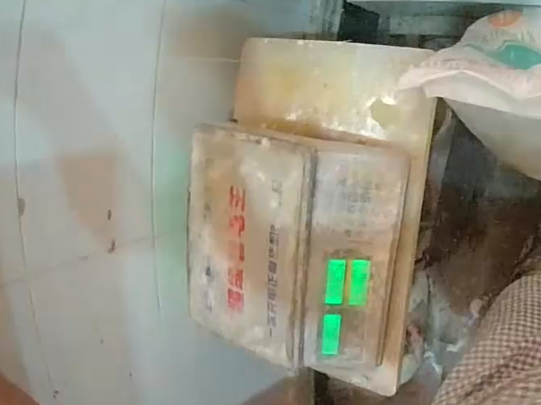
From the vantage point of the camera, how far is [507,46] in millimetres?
626

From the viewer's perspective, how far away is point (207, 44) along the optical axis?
2.752ft

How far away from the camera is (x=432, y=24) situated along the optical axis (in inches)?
43.54

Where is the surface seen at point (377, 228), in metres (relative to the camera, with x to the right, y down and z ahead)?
(0.143, 0.035, 0.644)

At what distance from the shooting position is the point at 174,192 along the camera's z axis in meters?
0.866

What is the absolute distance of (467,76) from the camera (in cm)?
50.7

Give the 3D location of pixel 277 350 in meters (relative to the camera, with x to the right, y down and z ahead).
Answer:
(0.001, 0.211, 0.698)

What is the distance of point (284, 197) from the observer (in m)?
0.646

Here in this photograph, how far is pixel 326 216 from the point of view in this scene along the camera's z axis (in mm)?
639

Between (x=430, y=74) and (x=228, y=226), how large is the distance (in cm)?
35.3

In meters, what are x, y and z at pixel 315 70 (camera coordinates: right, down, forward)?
(0.061, -0.200, 0.738)

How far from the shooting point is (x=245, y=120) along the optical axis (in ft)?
2.750

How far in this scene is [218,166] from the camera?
2.332ft
